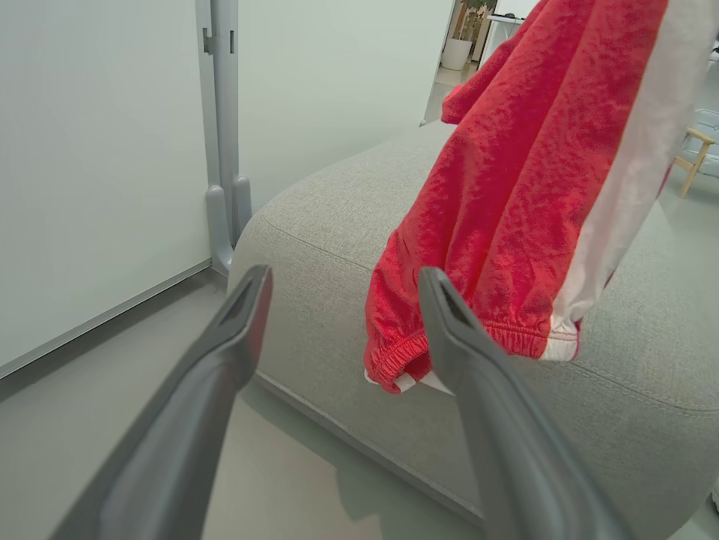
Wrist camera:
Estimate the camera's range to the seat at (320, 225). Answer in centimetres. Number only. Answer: 41.7
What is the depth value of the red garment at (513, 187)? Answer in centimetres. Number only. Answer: 21.5
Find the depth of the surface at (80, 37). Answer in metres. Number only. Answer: 0.397
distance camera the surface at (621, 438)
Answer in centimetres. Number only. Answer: 31.0
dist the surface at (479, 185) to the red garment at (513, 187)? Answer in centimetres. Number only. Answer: 1.9
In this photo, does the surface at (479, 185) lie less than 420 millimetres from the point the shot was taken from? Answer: Yes.
